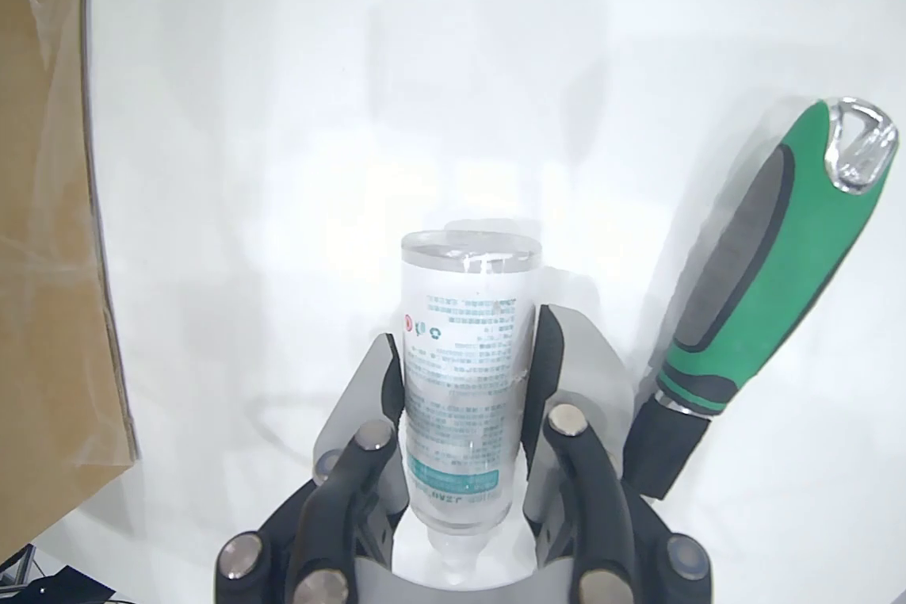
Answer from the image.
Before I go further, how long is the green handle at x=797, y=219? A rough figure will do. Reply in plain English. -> That's around 3 in.
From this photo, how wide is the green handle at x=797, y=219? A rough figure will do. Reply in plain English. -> Roughly 1 in.
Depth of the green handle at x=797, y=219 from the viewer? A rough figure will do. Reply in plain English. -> It's about 3 in away.
